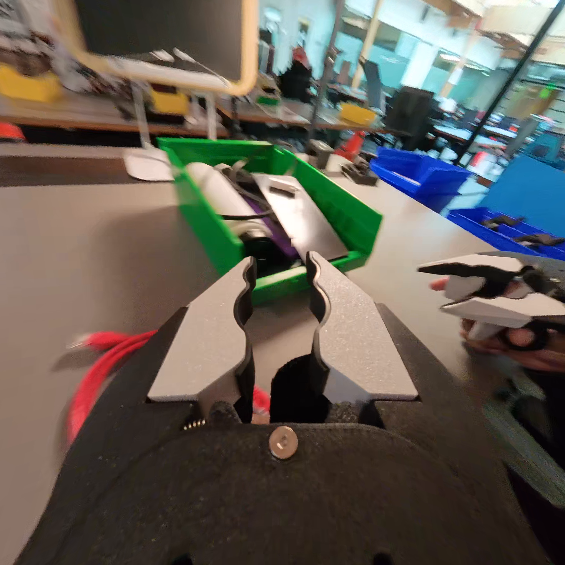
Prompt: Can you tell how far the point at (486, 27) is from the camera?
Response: Approx. 172.7 in

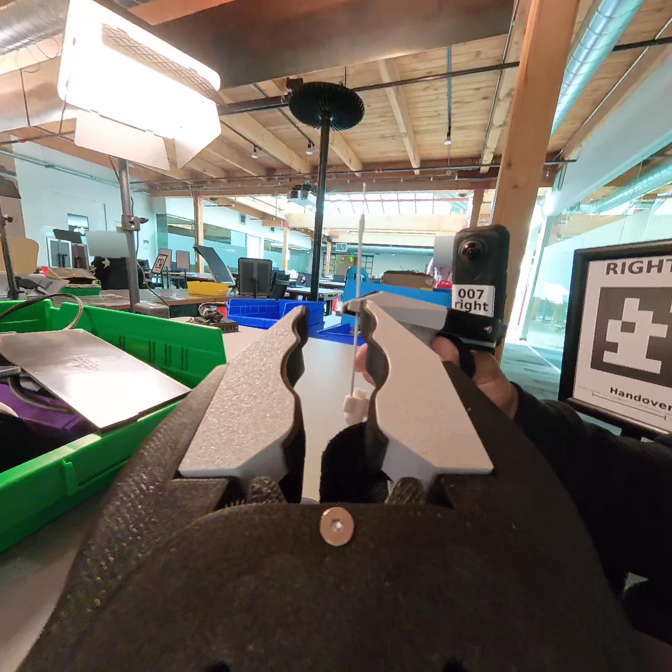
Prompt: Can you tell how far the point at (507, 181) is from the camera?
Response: Approx. 56.5 in

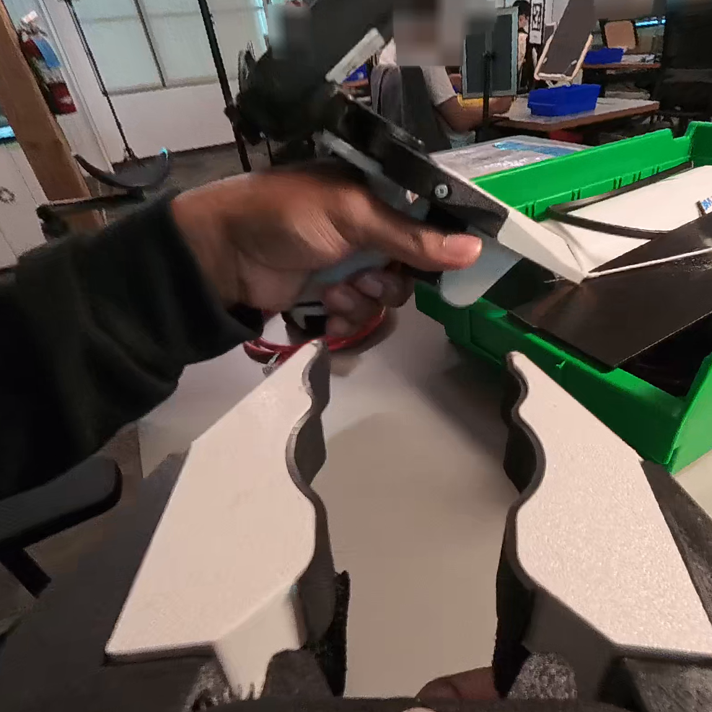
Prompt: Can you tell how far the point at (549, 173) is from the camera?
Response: Approx. 14.2 in

